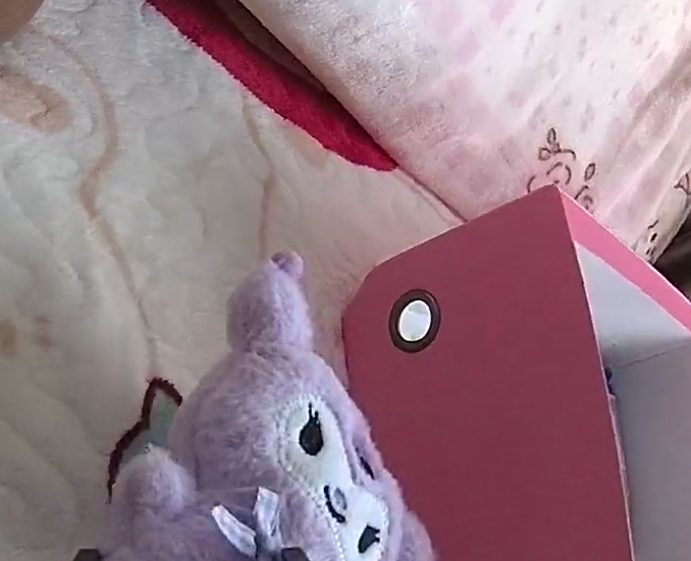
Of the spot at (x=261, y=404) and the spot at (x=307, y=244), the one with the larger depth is the spot at (x=307, y=244).
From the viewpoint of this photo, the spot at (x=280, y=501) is 15.5 cm away.
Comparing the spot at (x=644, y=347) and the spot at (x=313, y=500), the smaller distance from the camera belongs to the spot at (x=313, y=500).
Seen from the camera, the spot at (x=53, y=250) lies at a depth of 21.9 cm.
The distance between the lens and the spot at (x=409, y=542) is 19.0 cm.
